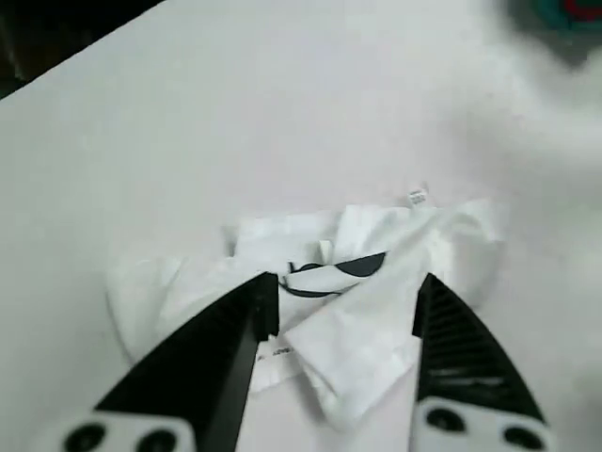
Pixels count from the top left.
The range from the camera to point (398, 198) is 34 centimeters.
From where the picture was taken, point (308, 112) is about 38 centimeters away.
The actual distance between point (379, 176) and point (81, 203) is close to 28 centimeters.
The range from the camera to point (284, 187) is 36 centimeters.
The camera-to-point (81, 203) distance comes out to 41 centimeters.
